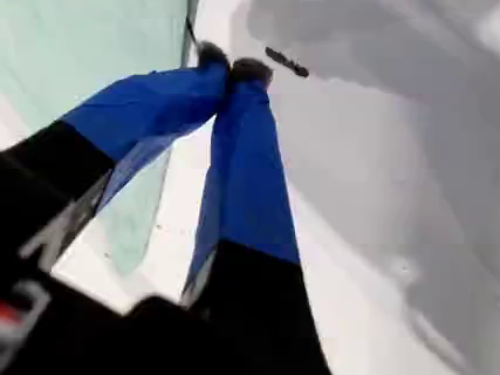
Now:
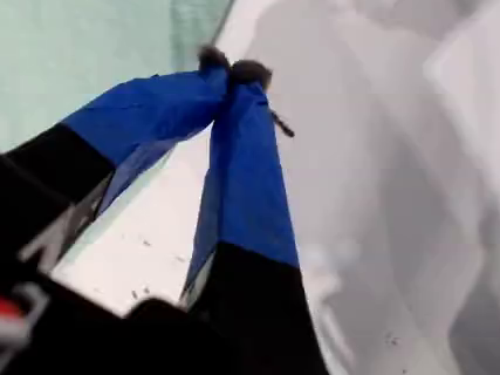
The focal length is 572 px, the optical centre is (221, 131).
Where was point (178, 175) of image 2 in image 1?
[198, 162]
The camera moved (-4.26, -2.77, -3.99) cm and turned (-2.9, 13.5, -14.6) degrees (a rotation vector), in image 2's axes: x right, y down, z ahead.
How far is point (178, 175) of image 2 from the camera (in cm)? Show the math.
Match in image 1: (198, 162)
Lens distortion: small
Corrected for the turn = (198, 162) rotated by (2.9, -13.5, 14.6) degrees = (57, 109)
Disparity in x = 57 - 178 = -121 px
Pixels from centre = 57 - 221 = -164 px
Depth = (focal length · move right - pixels from centre · move ahead) / disparity = (572 · (-4.26) - (-164) · (-3.99)) / (-121) = (-2436.72 - 654.36) / (-121) = -3091.08 / (-121) = 25.5 cm
